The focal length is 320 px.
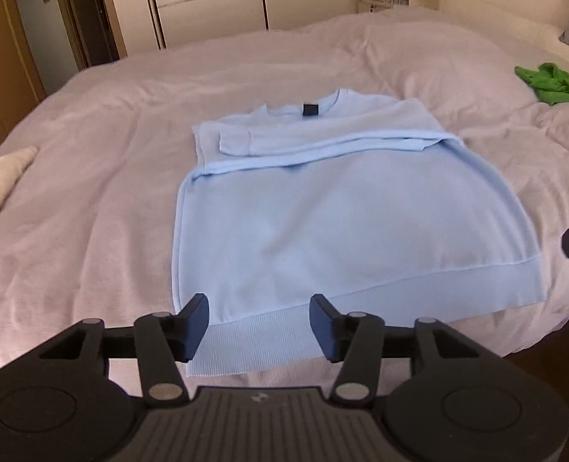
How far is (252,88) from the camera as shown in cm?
70.9

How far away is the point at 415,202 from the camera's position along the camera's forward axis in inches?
14.51

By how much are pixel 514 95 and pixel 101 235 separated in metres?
0.902

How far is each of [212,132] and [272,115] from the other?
0.128m

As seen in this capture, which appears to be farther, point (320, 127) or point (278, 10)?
point (278, 10)

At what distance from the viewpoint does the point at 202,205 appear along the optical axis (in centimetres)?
37.7

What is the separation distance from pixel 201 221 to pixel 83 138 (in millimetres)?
507

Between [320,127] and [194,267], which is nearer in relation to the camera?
[194,267]

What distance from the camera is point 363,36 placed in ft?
2.875

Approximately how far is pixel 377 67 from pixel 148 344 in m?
0.840

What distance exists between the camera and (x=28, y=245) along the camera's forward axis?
373mm

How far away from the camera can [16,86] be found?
4.556ft

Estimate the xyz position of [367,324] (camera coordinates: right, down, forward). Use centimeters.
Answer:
(2.7, 3.0, 9.7)

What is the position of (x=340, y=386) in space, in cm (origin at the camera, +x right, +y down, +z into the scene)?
(1.3, 3.5, 6.5)

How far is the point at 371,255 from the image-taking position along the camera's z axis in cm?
31.5

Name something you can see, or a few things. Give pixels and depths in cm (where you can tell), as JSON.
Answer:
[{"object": "crumpled green garment", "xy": [562, 87]}, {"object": "light blue sweater", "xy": [310, 215], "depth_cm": 35.1}, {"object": "bed", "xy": [96, 164], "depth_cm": 52.9}]

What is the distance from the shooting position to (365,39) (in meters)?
0.848

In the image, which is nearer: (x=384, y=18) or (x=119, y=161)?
(x=119, y=161)
